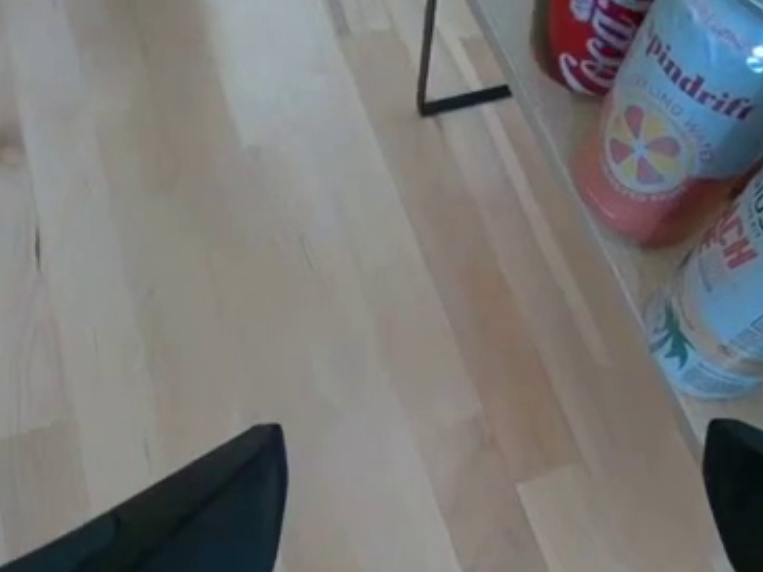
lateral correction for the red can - Right
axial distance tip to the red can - 9 inches
